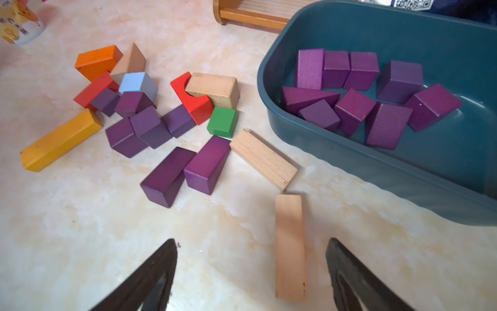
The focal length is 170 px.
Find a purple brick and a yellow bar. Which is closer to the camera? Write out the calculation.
Purple brick: at (161, 185), depth ≈ 17.7 cm
Yellow bar: at (70, 131), depth ≈ 22.5 cm
Depths: 17.7 < 22.5
Answer: purple brick
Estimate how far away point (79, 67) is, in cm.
25.9
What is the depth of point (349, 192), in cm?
17.5
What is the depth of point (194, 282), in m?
0.157
